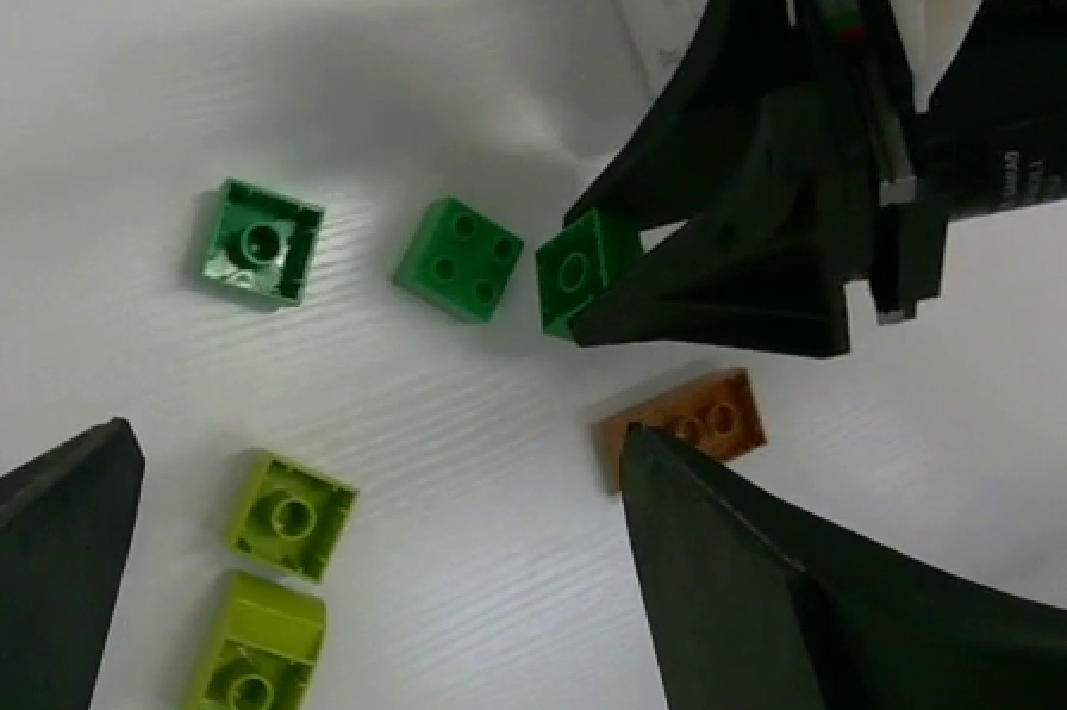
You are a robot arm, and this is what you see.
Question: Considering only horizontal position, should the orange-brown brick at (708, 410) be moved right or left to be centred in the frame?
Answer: Left.

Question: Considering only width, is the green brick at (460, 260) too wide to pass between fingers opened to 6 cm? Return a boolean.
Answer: False

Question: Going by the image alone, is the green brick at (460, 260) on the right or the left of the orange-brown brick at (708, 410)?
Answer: Left.

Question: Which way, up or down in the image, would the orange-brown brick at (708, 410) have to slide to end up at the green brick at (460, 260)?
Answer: Up.

